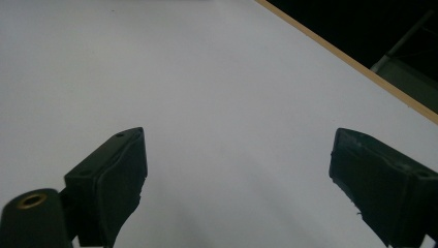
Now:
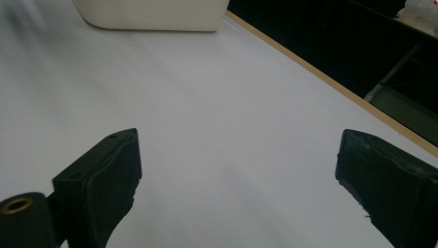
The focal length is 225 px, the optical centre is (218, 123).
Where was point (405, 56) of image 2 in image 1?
[416, 24]
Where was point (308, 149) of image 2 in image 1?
[314, 125]
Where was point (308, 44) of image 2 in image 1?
[313, 14]
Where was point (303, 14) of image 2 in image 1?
out of view
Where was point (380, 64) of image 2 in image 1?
[389, 33]
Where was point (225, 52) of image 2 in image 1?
[226, 21]
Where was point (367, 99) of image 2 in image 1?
[372, 71]
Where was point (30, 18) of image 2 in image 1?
out of view
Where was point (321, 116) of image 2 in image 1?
[328, 89]
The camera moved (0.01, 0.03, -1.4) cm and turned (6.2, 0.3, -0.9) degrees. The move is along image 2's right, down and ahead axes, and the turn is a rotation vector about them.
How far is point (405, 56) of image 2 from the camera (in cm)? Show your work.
In image 1: (416, 24)
Lens distortion: small
With the camera's turn undone = (416, 24) rotated by (-6.2, -0.3, 0.9) degrees = (408, 55)
Shift in x = 408 - 405 = 3 px, too small to triangulate
Depth by eye ≈ 128.4 cm
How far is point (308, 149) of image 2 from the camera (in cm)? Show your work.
In image 1: (314, 125)
Lens distortion: small
With the camera's turn undone = (314, 125) rotated by (-6.2, -0.3, 0.9) degrees = (313, 151)
Shift in x = 313 - 308 = 5 px, too small to triangulate
Depth by eye ≈ 26.0 cm
